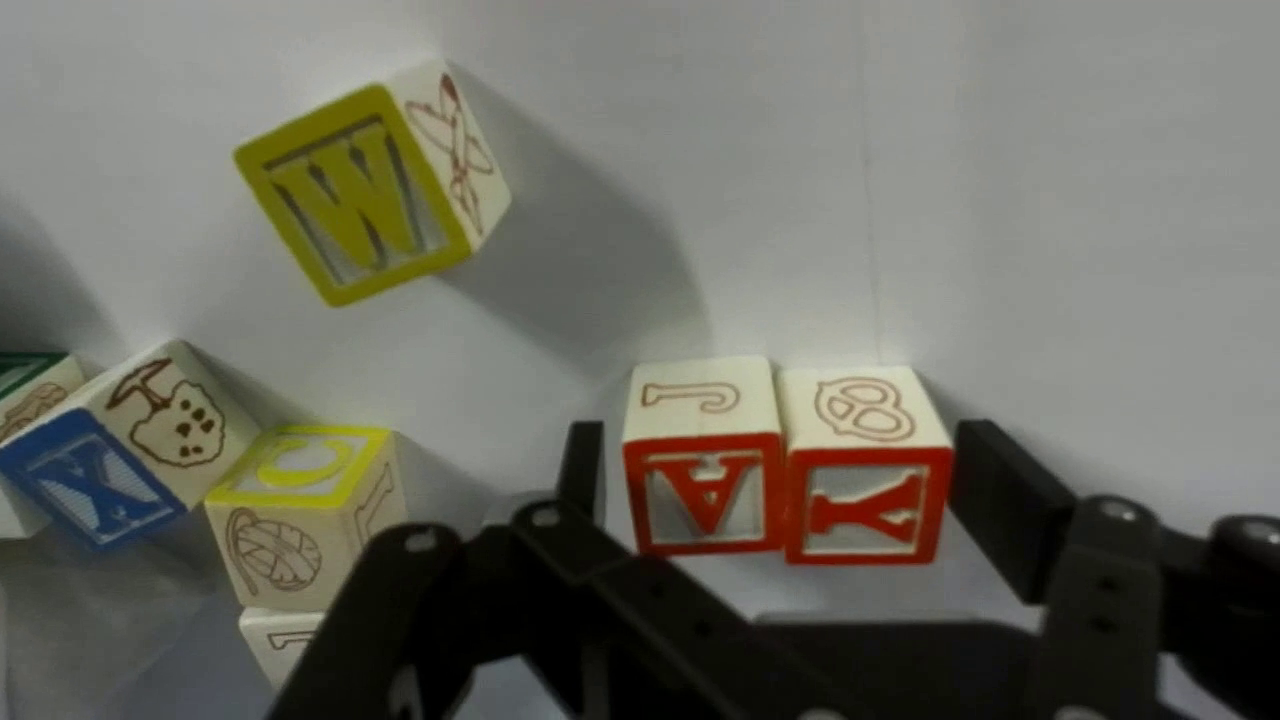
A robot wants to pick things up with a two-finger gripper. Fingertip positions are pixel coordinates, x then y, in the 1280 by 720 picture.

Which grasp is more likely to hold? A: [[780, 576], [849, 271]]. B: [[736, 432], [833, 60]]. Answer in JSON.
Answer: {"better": "A", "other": "finger_hits_object"}

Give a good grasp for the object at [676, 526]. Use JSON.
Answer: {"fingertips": [[735, 294], [752, 557]]}

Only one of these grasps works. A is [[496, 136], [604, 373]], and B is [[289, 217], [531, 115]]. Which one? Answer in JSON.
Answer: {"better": "B", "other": "finger_hits_object"}

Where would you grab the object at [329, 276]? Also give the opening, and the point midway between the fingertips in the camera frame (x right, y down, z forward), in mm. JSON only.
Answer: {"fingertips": [[264, 254], [528, 6]], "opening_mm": 72, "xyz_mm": [-48, -41, 135]}

